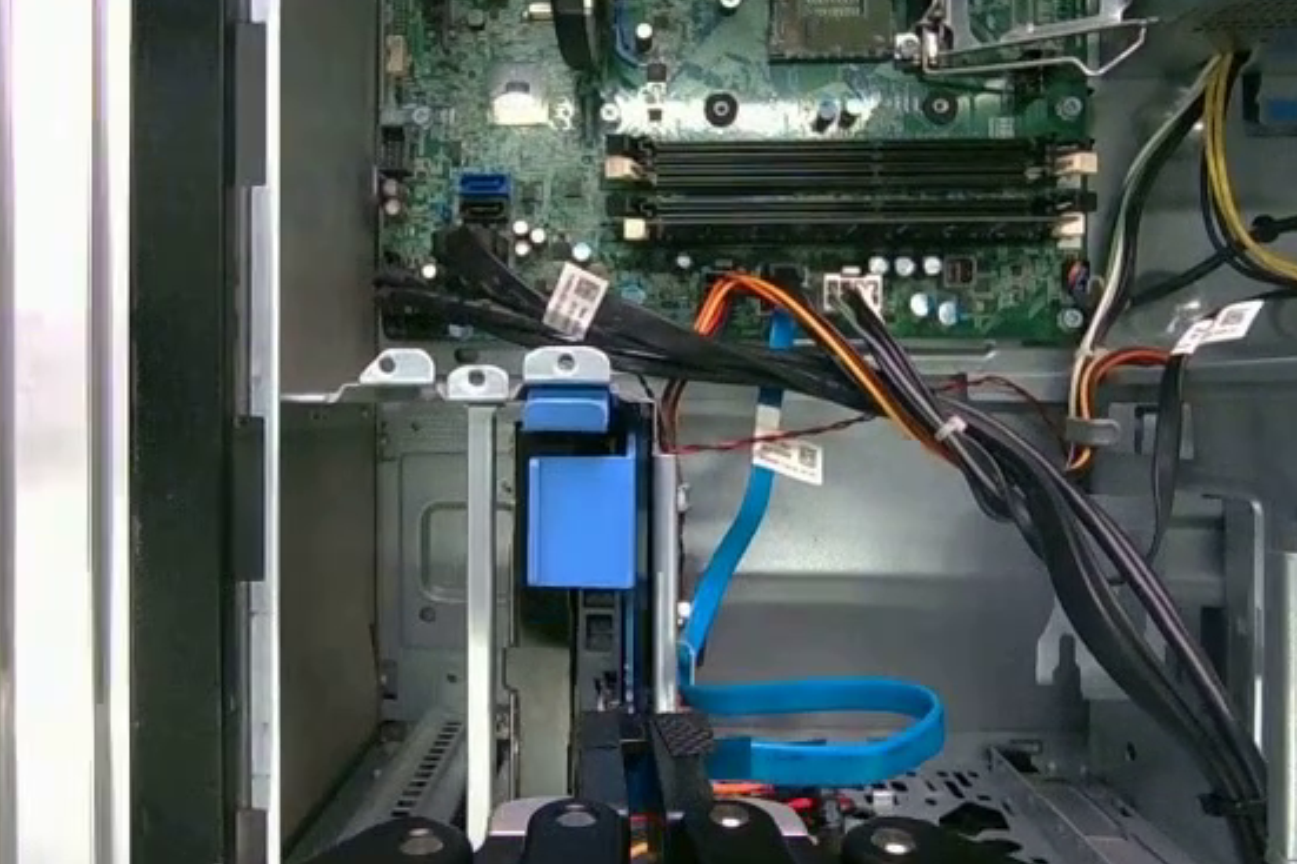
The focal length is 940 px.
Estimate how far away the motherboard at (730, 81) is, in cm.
32.7
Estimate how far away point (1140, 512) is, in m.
0.265
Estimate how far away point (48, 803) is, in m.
0.359
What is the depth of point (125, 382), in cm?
17.7
